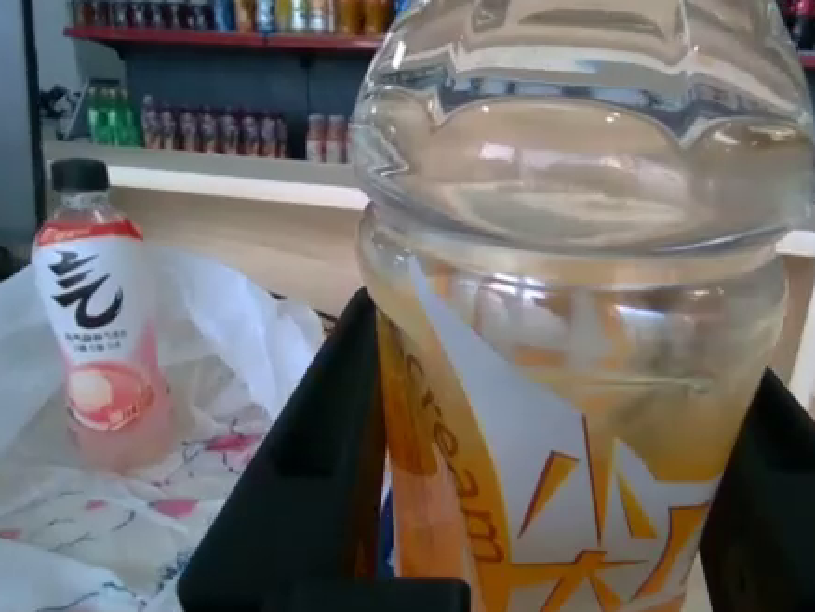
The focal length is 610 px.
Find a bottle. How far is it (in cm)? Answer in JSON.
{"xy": [90, 261], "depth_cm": 37.0}
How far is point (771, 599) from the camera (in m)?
0.072
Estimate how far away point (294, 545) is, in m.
0.069
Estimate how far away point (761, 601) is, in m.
0.074
